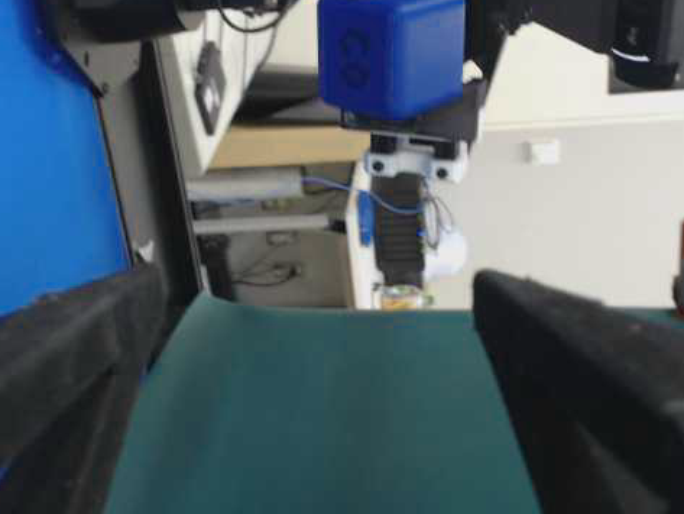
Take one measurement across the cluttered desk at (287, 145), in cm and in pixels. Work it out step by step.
Real span ≈ 11.0 cm
Opposite edges: (287, 125), (289, 166)
Span in pixels = √((289 - 287)² + (166 - 125)²) = 41 px
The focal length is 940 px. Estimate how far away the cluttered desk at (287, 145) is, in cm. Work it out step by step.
Distance from the camera = focal length · real span / span in pixels = 940 · 11.0 / 41 = 252.2 cm
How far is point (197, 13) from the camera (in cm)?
73.6
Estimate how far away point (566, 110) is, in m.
2.64
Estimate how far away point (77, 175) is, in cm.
72.0
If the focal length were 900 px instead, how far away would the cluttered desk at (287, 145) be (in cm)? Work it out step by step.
Distance from the camera = focal length · real span / span in pixels = 900 · 11.0 / 41 = 241.5 cm
